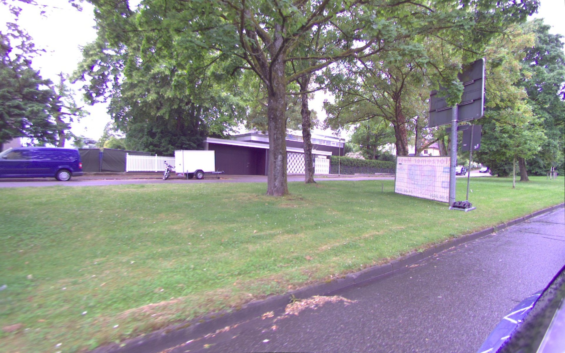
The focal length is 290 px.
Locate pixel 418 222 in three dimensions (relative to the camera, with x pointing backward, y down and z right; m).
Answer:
(-7.63, 1.24, 3.66)

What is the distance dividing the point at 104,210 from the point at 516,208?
13516 mm

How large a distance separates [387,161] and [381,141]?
5069 millimetres

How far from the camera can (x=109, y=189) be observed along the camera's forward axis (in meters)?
10.7

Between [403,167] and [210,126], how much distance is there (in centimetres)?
2484

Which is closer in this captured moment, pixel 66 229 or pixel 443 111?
pixel 66 229

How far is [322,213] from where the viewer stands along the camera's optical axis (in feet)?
26.5

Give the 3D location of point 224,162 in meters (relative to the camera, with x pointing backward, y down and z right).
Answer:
(-30.75, -1.12, -5.75)

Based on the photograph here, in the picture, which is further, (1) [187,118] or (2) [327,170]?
(2) [327,170]

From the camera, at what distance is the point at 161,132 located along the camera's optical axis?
2552 cm

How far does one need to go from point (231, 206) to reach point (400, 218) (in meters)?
4.67

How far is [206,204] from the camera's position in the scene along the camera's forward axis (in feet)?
28.3

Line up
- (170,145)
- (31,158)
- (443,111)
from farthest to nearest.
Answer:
(170,145) > (31,158) > (443,111)

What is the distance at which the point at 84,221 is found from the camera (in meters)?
6.36

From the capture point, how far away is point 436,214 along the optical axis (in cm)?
873

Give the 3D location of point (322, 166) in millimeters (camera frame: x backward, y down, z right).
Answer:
(-39328, -795, 5902)

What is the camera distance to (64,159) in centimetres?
1598

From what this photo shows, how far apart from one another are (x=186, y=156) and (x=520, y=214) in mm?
18508

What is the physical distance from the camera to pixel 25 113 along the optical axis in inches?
704

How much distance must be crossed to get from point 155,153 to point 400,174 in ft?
64.3

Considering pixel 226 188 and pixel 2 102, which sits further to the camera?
pixel 2 102

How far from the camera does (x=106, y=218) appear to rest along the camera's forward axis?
21.6 feet

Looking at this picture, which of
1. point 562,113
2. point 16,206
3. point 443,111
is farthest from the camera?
point 562,113
